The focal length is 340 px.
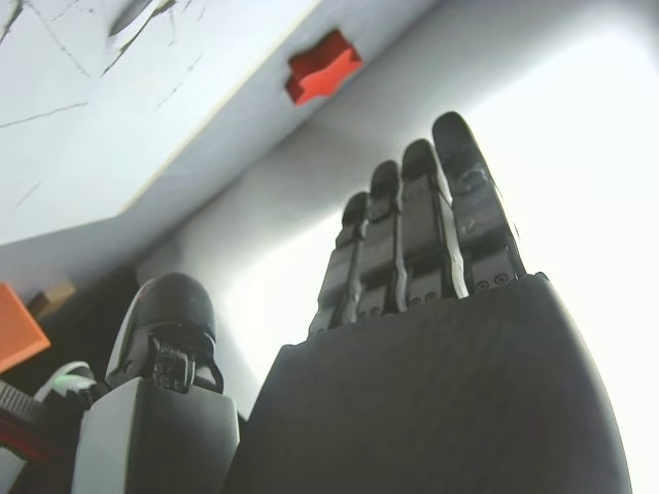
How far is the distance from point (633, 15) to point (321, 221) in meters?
0.313

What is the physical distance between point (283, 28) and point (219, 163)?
0.552 ft

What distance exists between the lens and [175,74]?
161 millimetres

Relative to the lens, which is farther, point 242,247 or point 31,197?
point 242,247

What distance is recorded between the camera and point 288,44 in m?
0.203

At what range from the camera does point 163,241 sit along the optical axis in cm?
47.3

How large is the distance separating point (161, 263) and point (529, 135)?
1.610 ft

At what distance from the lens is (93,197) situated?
0.741ft

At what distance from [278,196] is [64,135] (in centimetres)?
24.6

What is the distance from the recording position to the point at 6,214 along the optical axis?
0.183m

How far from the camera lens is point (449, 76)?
0.293 metres

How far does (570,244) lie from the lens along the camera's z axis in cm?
30.8

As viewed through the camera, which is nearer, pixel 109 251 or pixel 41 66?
pixel 41 66

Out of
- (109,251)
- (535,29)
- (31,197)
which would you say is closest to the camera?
(31,197)

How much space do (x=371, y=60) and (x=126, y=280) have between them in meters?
0.489

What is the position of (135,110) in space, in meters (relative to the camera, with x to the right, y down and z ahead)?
(-0.108, -0.076, 0.168)

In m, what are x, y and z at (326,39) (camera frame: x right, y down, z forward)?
(-0.017, -0.147, 0.222)

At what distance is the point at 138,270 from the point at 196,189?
0.829 feet

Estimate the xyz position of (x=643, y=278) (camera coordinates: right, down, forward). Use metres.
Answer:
(0.255, 0.014, 0.294)

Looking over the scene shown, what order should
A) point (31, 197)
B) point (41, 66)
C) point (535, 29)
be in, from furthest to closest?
1. point (535, 29)
2. point (31, 197)
3. point (41, 66)

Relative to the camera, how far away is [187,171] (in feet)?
0.950

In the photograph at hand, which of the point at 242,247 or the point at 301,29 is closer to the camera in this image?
the point at 301,29

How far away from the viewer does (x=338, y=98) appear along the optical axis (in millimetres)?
334
